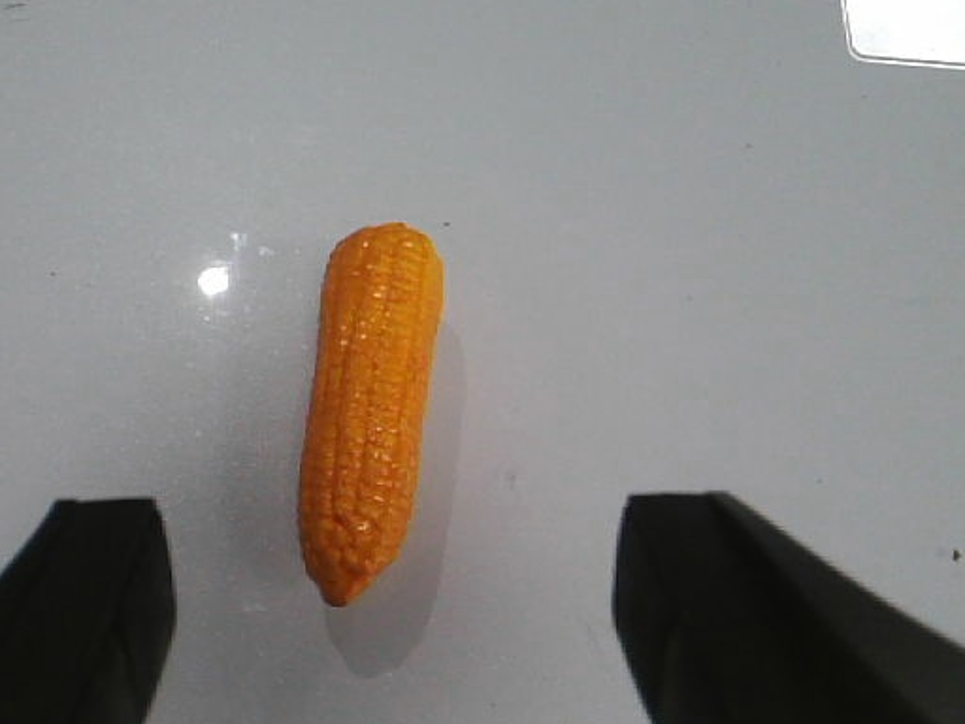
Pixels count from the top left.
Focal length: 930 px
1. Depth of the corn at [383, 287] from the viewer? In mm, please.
about 322 mm
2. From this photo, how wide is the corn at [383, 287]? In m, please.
about 0.037 m
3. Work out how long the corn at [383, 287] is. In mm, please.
about 134 mm
